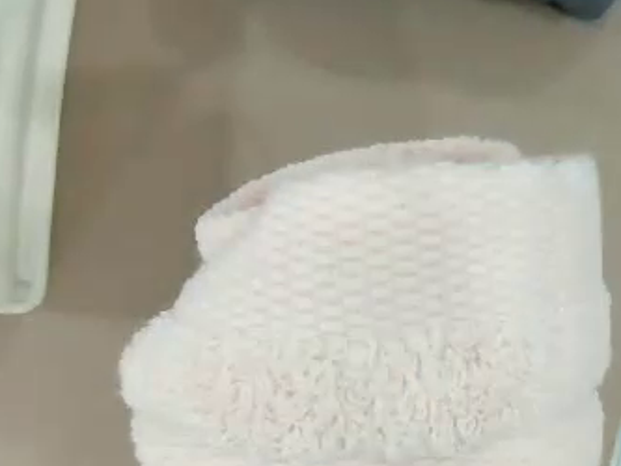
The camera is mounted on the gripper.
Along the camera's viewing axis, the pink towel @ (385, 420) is 7.4 cm out.
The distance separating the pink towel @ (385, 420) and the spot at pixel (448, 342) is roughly 1.1 cm.
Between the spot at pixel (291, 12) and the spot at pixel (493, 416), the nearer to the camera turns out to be the spot at pixel (493, 416).
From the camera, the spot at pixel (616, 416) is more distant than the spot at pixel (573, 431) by 25.3 cm.
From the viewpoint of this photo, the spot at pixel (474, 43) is 32.0 cm away.
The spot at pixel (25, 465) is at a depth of 36.8 cm.
